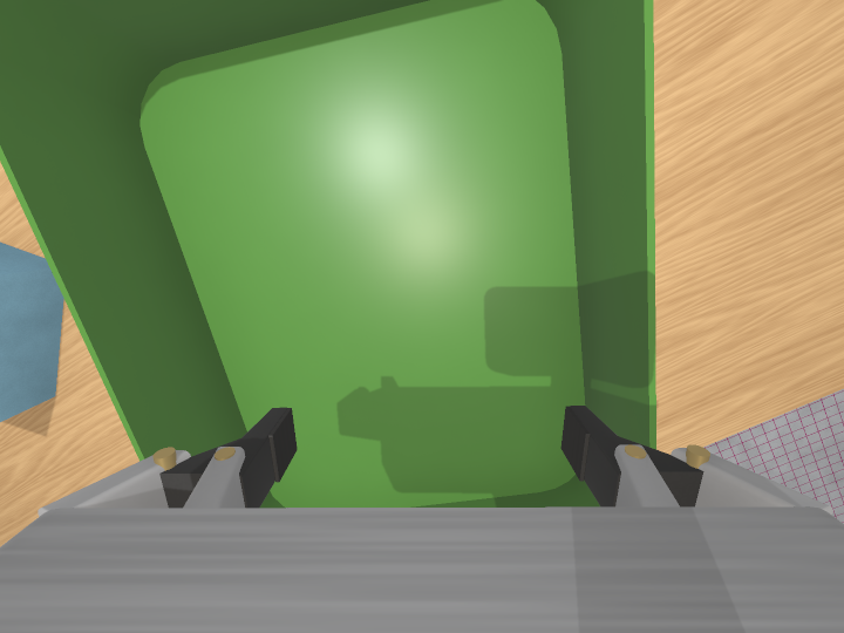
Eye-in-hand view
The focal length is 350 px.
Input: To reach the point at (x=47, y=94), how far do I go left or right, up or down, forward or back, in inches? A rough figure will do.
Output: The move is 6 inches to the left, 5 inches up and 3 inches forward.
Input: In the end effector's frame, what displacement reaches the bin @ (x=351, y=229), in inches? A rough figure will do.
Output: 2 inches to the left, 2 inches up and 4 inches forward, relative to the hand.
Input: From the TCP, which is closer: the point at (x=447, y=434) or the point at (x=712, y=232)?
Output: Go with the point at (x=447, y=434).
